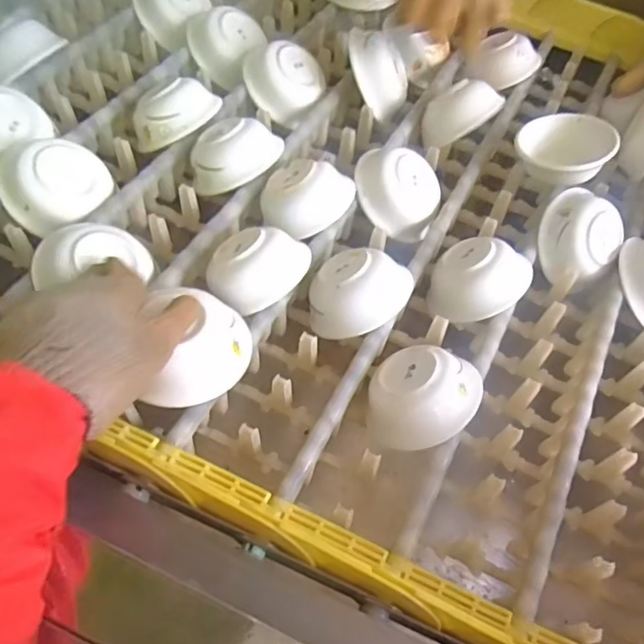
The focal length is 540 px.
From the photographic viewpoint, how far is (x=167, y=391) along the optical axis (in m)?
0.435

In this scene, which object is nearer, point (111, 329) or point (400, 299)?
point (111, 329)

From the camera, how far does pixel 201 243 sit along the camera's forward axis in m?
0.578

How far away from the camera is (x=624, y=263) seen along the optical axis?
572mm

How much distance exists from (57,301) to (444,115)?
0.510 m

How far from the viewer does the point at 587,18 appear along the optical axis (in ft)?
2.829

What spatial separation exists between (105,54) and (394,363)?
0.608 metres

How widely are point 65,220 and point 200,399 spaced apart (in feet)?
0.895

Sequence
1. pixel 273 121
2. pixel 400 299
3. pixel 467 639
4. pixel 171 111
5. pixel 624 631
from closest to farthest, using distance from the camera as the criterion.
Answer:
pixel 467 639, pixel 624 631, pixel 400 299, pixel 171 111, pixel 273 121

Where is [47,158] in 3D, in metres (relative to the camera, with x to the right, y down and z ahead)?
(-0.265, -0.152, 0.593)

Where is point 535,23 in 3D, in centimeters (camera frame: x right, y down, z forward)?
(33.7, -45.2, 90.1)

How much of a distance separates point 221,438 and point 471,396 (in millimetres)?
231

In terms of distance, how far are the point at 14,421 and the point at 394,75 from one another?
2.055 feet

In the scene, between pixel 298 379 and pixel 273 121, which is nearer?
pixel 298 379

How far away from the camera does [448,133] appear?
0.706 meters

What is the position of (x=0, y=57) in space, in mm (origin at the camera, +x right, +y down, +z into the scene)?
(-353, -283, 698)

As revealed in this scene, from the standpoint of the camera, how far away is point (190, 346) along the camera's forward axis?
1.453ft

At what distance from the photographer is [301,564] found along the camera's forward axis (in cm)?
38.2

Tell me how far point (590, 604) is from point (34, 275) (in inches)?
23.15

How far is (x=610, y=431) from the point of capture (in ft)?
1.721

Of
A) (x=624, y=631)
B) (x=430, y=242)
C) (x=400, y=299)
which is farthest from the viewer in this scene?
(x=430, y=242)

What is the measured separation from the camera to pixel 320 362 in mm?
553

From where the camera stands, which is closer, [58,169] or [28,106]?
[58,169]
